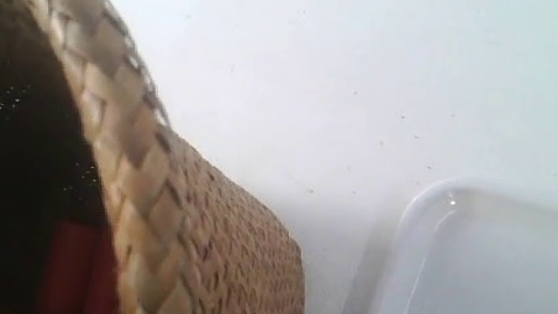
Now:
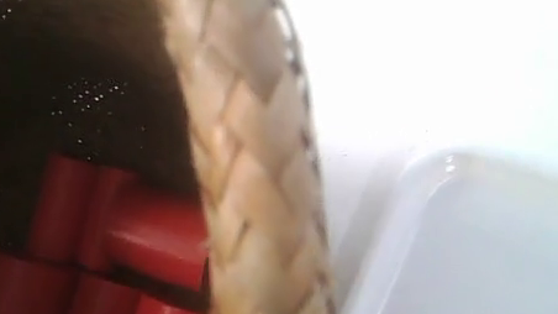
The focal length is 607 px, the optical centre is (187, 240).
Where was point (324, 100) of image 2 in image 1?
[330, 144]
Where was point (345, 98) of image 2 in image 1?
[350, 141]
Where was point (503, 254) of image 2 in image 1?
[507, 282]
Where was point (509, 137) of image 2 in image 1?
[506, 173]
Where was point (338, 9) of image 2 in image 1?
[340, 61]
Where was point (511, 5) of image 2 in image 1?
[501, 52]
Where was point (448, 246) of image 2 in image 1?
[455, 277]
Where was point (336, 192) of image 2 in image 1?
[346, 229]
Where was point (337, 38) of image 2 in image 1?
[340, 87]
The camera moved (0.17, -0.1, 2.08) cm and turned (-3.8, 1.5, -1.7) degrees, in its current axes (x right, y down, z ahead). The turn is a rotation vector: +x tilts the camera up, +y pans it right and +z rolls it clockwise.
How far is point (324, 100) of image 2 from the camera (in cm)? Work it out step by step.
In image 1: (330, 144)
Lens distortion: small
With the camera's turn undone = (330, 144) rotated by (3.8, -1.5, 1.7) degrees = (318, 107)
Shift in y = 107 - 100 = 7 px, too small to triangulate
Estimated depth: about 31.4 cm
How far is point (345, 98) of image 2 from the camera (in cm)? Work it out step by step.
In image 1: (350, 141)
Lens distortion: small
With the camera's turn undone = (350, 141) rotated by (3.8, -1.5, 1.7) degrees = (339, 105)
Shift in y = 105 - 98 = 7 px, too small to triangulate
Estimated depth: about 31.1 cm
